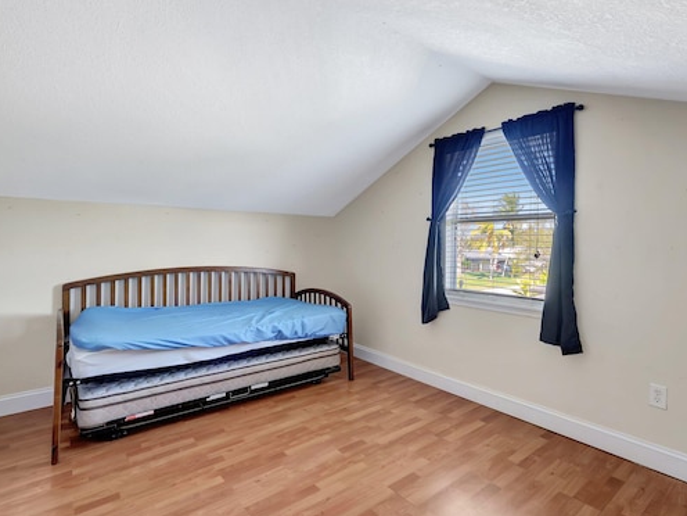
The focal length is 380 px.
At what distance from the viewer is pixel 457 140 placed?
9.52 feet

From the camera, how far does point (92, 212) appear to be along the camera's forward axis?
10.2ft

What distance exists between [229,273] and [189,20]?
7.81ft

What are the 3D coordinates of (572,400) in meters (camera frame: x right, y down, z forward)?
(1.44, 0.88, 2.25)

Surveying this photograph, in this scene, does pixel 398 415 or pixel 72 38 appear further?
pixel 398 415

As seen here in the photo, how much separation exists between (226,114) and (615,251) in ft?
8.08

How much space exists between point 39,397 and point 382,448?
2468 mm

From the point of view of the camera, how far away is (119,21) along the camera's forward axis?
67.3 inches

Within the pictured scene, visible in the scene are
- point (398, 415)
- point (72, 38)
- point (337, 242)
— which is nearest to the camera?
point (72, 38)

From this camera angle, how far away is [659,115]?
73.5 inches

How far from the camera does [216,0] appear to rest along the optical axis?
1687 millimetres

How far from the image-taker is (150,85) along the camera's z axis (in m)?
2.08

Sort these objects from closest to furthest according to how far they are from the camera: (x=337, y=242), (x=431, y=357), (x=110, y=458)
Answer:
(x=110, y=458), (x=431, y=357), (x=337, y=242)

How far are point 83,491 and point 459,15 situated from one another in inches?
106

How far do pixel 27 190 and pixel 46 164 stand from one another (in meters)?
0.40

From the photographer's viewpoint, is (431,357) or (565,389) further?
(431,357)

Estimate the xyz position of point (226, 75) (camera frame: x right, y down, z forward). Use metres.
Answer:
(-0.62, -0.99, 2.12)

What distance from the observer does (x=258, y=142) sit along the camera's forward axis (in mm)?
2747

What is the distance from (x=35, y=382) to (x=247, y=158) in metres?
2.17

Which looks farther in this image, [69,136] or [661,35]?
[69,136]

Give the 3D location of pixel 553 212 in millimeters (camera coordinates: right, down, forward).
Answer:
(1356, -290, 2308)

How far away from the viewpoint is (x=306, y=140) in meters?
2.84

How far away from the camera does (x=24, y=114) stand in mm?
2137
